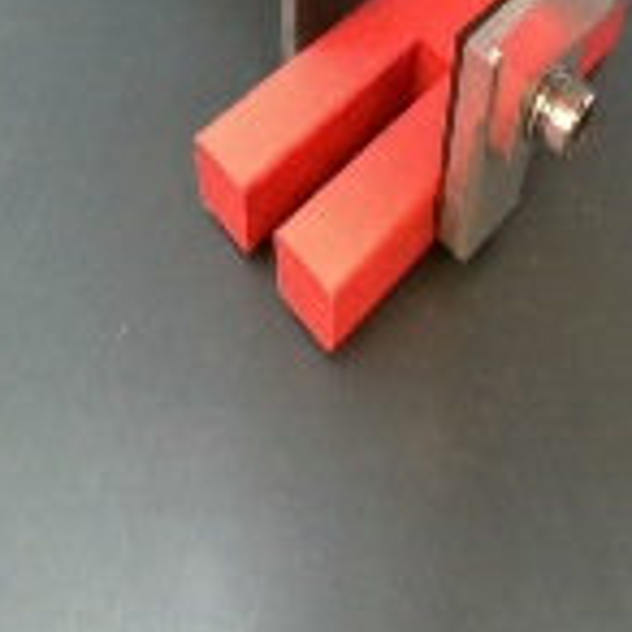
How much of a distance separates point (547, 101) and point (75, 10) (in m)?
0.124

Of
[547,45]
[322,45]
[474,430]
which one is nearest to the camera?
[547,45]

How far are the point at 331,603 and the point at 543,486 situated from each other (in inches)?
1.64

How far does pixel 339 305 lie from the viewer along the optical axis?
0.125m

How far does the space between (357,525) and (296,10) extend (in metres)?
0.082

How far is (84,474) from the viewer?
0.408ft

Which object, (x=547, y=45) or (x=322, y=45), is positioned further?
(x=322, y=45)

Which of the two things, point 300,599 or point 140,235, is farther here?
point 140,235

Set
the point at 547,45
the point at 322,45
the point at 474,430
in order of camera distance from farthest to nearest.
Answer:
the point at 322,45 → the point at 474,430 → the point at 547,45

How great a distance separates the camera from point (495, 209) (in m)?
0.135

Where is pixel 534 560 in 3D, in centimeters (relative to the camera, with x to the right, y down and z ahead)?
(3.8, 3.2, 11.8)

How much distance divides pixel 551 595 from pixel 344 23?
0.325 feet

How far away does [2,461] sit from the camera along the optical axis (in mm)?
125

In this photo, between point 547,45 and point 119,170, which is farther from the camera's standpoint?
point 119,170

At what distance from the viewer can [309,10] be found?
0.147m

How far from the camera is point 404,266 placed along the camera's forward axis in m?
0.138

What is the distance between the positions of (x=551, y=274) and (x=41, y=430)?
0.104 m

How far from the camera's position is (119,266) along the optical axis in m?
0.143

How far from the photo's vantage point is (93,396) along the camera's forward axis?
131 millimetres

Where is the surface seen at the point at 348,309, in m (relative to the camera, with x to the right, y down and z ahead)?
(0.006, -0.001, 0.128)

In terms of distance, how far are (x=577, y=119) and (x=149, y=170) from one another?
9.2 cm

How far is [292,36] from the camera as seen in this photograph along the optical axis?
15.0cm

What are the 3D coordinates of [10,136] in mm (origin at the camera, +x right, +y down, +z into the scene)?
(-70, -31, 157)
